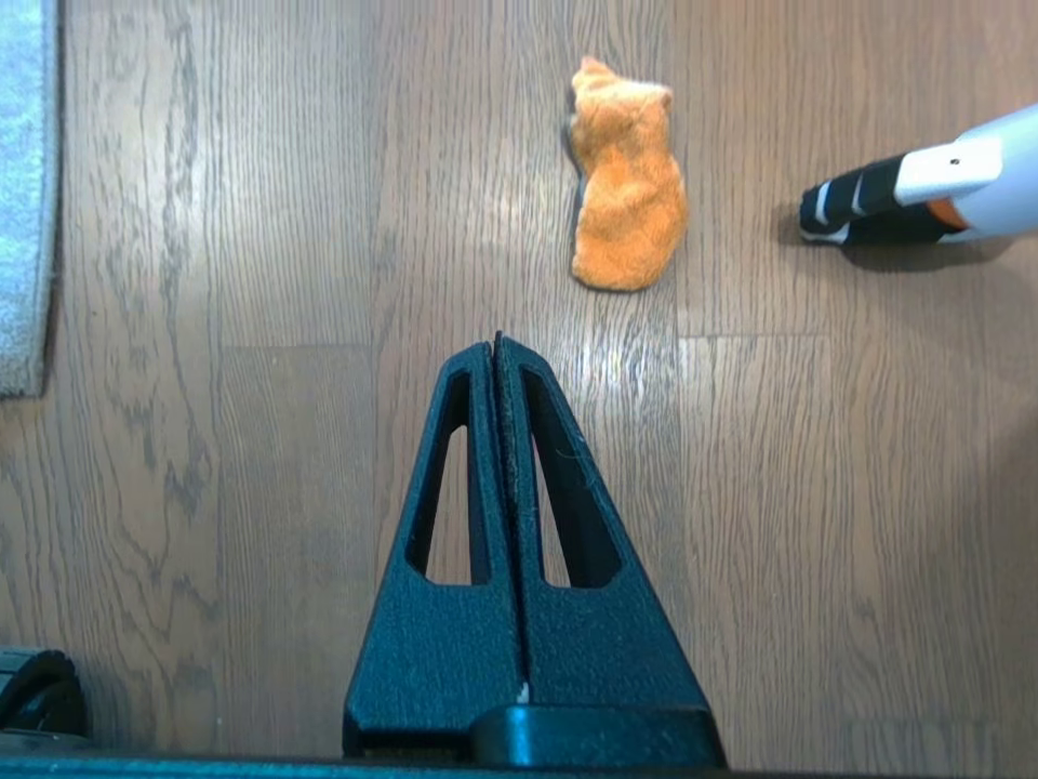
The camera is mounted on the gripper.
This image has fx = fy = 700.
In a list sorted by decreasing x-coordinate, would an object exactly at the image centre come after or before the wheel?
Answer:
before
If the frame stays fixed, which way must the picture move to put the wheel in the centre, left or right?
Answer:
right
